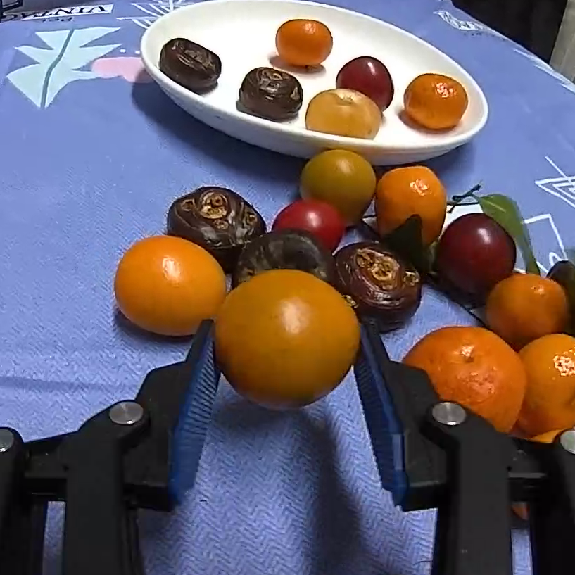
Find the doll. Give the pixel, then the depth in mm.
Doll not found.
Find the white oval dish and give the pixel.
<221, 29>
Give the pixel coordinates of a smooth round orange.
<286, 338>
